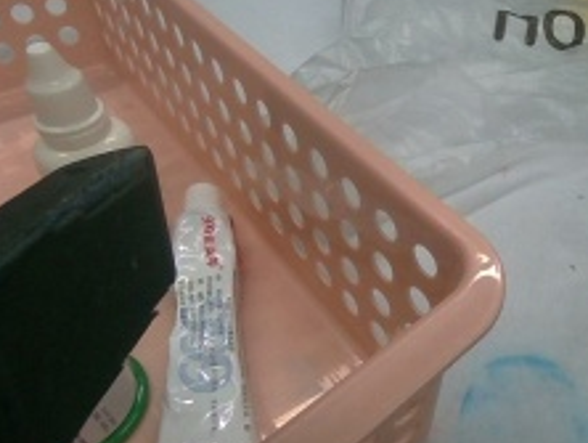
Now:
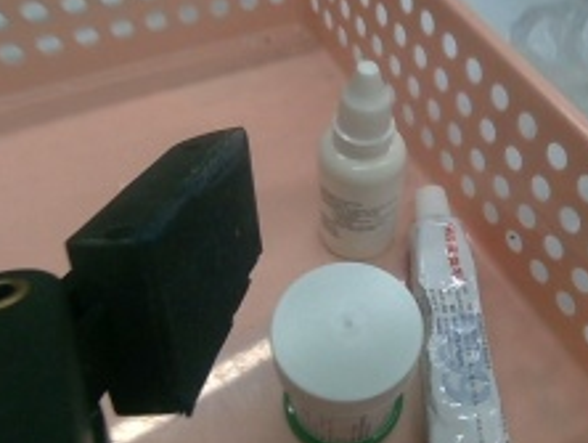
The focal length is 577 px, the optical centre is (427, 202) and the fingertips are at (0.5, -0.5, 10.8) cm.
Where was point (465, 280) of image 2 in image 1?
[220, 267]
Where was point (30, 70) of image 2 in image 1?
out of view
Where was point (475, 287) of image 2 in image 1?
[230, 273]
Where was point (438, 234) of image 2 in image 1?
[196, 228]
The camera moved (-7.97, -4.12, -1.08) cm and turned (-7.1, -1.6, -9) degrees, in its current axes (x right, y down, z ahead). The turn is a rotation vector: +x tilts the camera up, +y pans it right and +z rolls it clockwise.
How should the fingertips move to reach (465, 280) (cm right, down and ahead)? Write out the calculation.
Same point in image 1: (220, 267)
Lens distortion: small
Without the rotation = (220, 267) rotated by (7.1, 1.6, 9) degrees = (237, 164)
Parallax in x = 237 − 465 = -228 px
Pixels from centre = 237 − 427 = -190 px
Depth = (focal length × move right − pixels from centre × move ahead) / parallax = (577 × (-7.97) − (-190) × (-1.08)) / (-228) = (-4598.69 − 205.2) / (-228) = -4803.89 / (-228) = 21.1 cm
Right of the camera = (x − centre x) × depth / focal length = (465 − 427) × 21.1 / 577 = 1.4 cm
Down from the camera = (y − centre y) × depth / focal length = (280 − 202) × 21.1 / 577 = 2.9 cm
Offset = (right, down, depth) − fingertips = (1.4, 2.9, 21.1) − (0.5, -0.5, 10.8) = (0.9, 3.4, 10.3) cm
Between the fingers? no
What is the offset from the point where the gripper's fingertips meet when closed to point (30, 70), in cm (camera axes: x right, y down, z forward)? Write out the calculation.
Same point in image 1: out of view, so can't triangulate
Depth by eye ≈ 24.7 cm
Right of the camera ≈ -17.2 cm
Down from the camera ≈ -5.7 cm
Offset = (right, down, depth) − fingertips = (-17.2, -5.7, 24.7) − (0.5, -0.5, 10.8) = (-17.7, -5.2, 13.9) cm
Between the fingers? no
